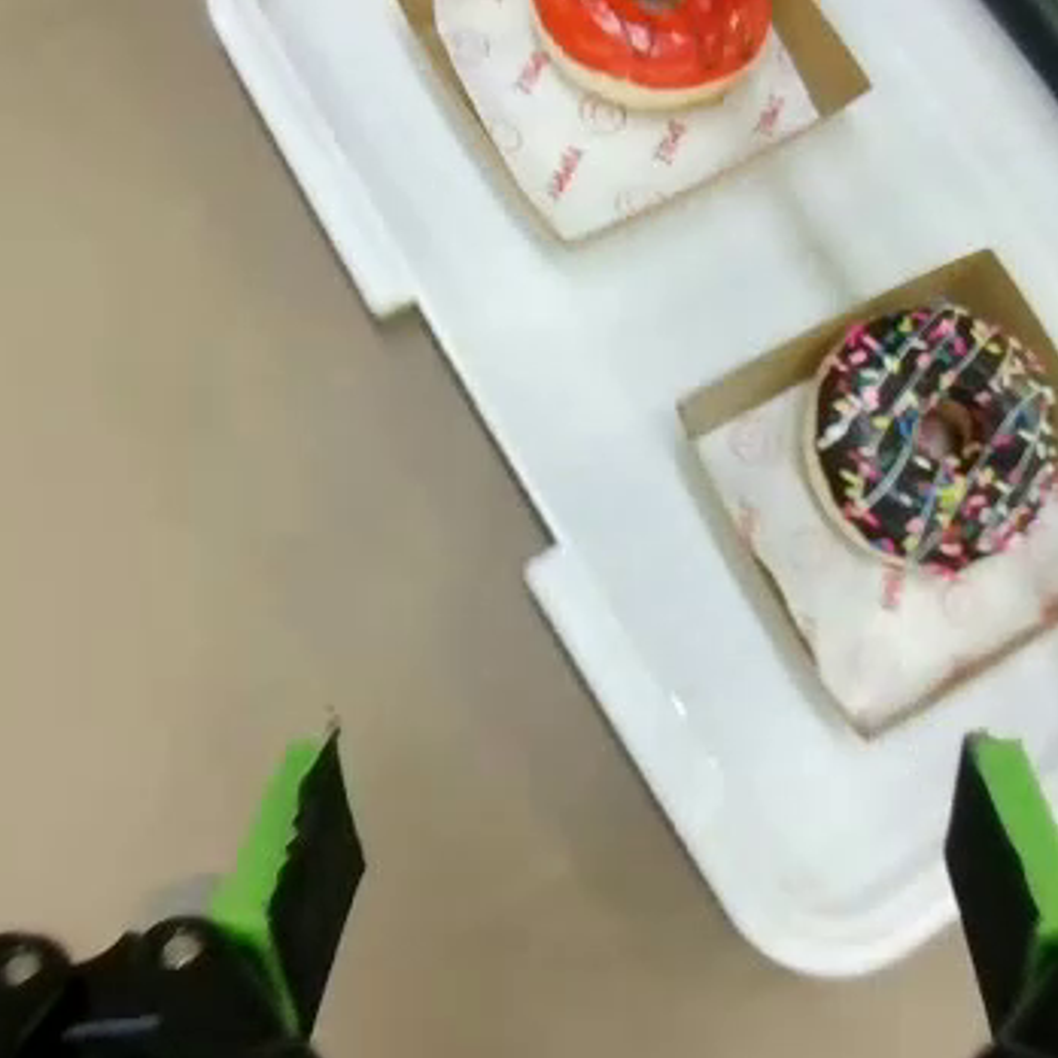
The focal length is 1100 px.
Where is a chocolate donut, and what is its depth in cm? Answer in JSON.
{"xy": [934, 448], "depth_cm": 37.2}
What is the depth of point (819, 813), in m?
0.366
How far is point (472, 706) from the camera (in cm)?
36.5
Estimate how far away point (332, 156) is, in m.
0.370
